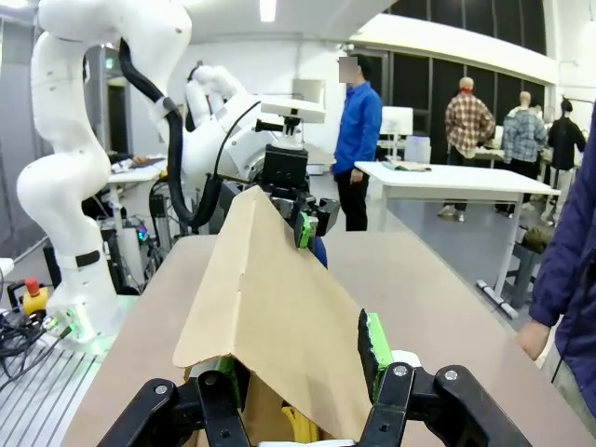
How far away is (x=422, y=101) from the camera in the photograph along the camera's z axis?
5.637 metres

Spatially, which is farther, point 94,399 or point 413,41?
point 413,41

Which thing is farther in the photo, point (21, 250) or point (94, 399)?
point (21, 250)

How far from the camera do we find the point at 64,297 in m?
0.587

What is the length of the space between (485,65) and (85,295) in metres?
7.088

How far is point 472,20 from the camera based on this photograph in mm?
4884

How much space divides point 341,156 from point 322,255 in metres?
1.874

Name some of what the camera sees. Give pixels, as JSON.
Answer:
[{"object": "lid", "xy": [269, 308]}]

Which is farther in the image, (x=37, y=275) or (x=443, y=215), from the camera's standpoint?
(x=443, y=215)

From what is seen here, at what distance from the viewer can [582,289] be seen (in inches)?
14.83

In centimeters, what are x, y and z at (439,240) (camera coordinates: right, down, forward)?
(137.9, 8.3, 312.2)

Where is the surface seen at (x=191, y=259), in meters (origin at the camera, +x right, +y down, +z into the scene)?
(-0.230, 0.059, 0.706)

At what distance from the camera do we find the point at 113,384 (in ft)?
1.148

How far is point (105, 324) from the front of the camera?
62.8 centimetres

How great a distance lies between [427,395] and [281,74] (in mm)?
6094

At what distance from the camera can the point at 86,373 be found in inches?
20.40

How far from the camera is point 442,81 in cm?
552.3

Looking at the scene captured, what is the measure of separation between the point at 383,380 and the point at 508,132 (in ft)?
14.464
